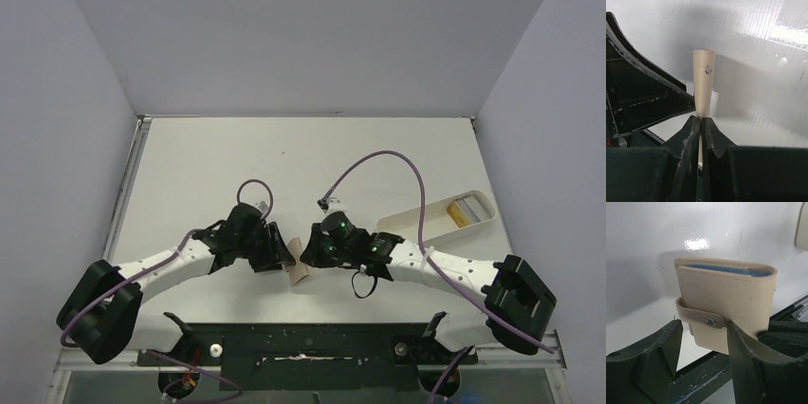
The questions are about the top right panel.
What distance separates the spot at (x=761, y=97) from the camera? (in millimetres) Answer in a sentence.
From the viewpoint of this photo, the spot at (x=761, y=97) is 207mm away.

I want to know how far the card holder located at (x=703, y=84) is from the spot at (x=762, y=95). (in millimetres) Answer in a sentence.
The Euclidean distance from the card holder located at (x=703, y=84) to the spot at (x=762, y=95) measures 101mm.

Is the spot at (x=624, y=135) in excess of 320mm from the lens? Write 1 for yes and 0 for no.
0

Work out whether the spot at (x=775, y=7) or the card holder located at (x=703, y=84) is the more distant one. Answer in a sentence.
Comparing how far the spot at (x=775, y=7) and the card holder located at (x=703, y=84) are from the camera, the farther is the spot at (x=775, y=7).

